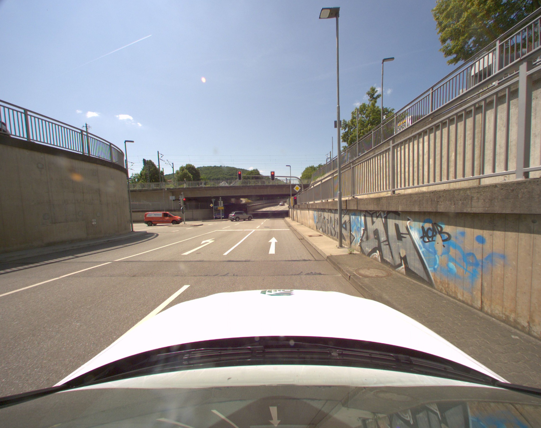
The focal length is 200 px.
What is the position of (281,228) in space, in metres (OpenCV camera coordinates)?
(0.64, 1.41, 18.08)

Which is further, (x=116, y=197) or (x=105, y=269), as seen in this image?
(x=116, y=197)

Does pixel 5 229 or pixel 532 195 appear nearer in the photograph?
pixel 532 195

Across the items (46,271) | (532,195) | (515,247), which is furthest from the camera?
(46,271)

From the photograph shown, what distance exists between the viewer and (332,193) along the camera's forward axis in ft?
31.2

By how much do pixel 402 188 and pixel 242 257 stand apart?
4.97 m

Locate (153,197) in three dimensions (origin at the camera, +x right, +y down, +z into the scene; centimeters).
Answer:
(-2365, -291, 3975)

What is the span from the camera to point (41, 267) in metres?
5.94

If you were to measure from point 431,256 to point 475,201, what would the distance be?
1.28 meters

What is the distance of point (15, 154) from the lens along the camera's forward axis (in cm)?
782

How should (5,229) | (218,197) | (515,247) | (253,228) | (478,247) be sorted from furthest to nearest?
(218,197) > (253,228) > (5,229) > (478,247) > (515,247)

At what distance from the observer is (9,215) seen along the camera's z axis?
761 centimetres

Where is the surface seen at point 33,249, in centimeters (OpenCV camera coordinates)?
(-964, 145, 810)

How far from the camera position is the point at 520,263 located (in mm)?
2186

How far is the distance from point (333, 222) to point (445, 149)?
6.41 metres

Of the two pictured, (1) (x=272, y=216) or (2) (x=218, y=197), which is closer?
(1) (x=272, y=216)

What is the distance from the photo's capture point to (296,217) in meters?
27.8

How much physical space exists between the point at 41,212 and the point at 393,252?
1333 centimetres

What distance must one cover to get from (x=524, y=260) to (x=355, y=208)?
426cm

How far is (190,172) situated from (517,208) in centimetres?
8348

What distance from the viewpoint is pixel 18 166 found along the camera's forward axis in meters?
7.89

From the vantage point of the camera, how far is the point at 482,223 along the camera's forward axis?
2.57 metres

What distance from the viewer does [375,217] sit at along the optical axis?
5356mm
